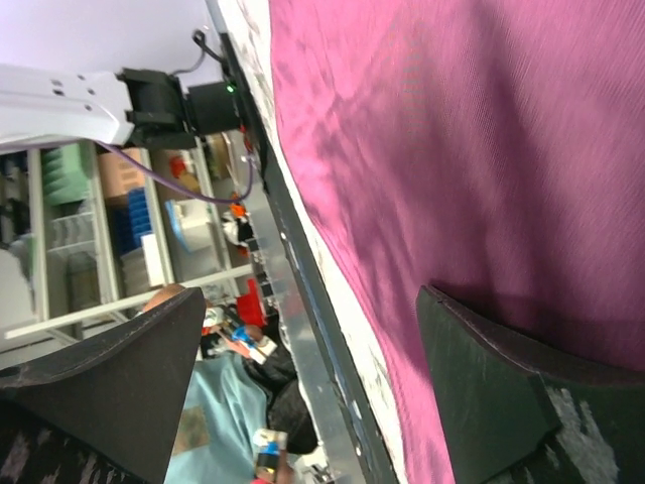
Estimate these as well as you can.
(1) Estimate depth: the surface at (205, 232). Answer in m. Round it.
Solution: around 2.32 meters
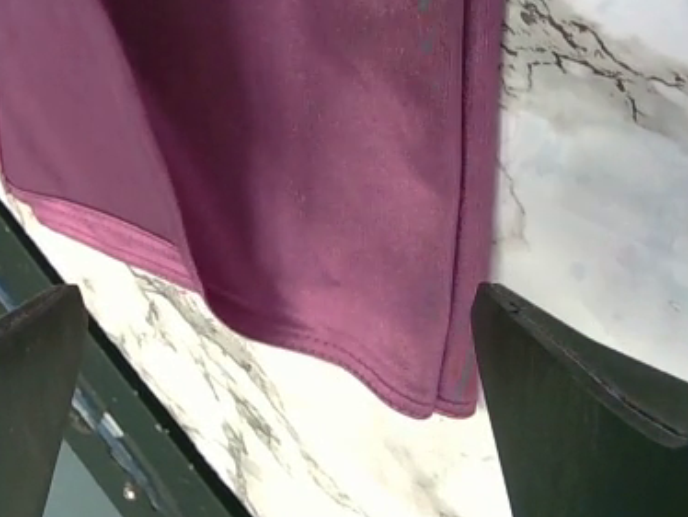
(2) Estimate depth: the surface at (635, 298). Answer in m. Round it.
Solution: around 0.17 meters
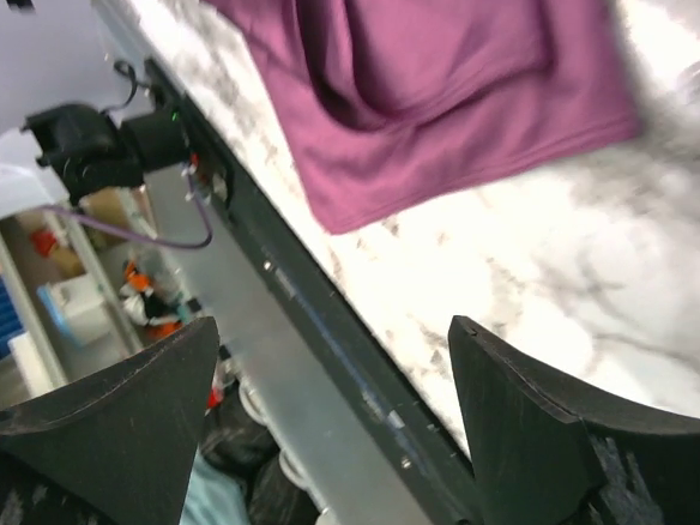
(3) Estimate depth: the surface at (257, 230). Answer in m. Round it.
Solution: around 0.50 meters
